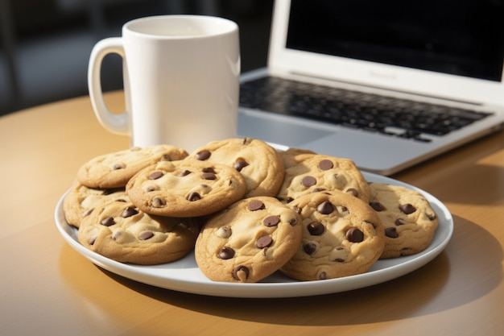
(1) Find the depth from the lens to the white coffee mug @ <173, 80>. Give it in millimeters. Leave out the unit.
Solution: 869
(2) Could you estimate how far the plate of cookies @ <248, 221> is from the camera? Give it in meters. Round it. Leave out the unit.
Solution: 0.70
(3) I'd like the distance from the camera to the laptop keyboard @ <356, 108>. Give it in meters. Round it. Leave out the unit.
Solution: 1.10
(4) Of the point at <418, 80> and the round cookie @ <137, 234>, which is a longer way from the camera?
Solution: point at <418, 80>
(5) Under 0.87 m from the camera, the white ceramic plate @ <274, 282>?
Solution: yep
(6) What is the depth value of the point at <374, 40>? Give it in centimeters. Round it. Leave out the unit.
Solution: 120
